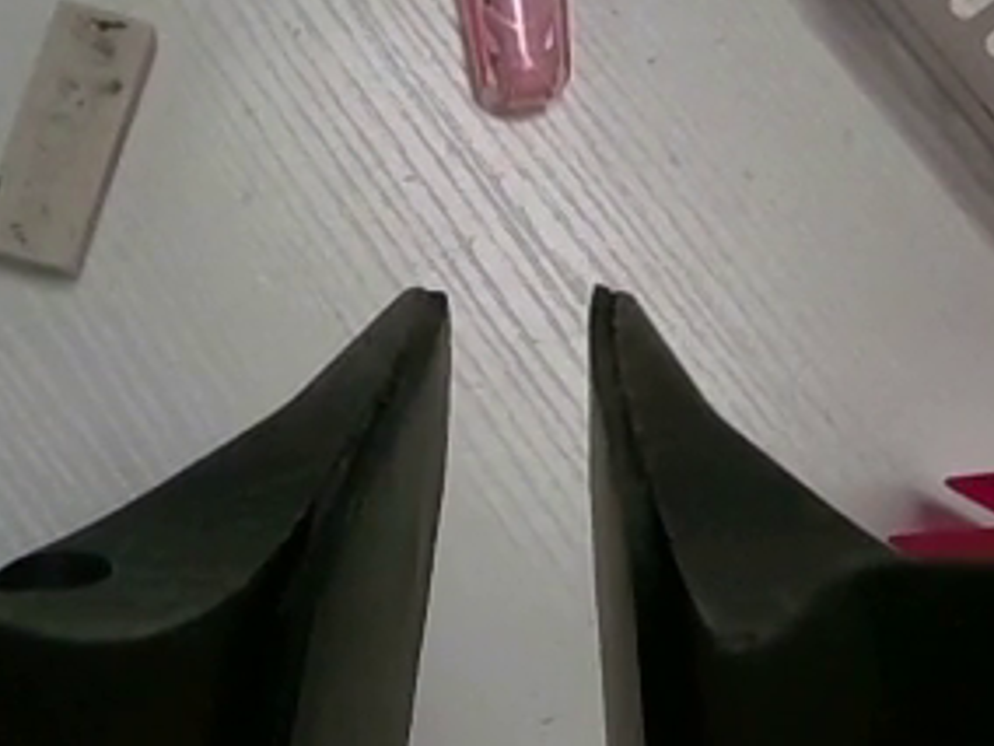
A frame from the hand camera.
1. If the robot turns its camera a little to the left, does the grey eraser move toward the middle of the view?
yes
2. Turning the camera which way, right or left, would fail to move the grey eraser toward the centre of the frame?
right
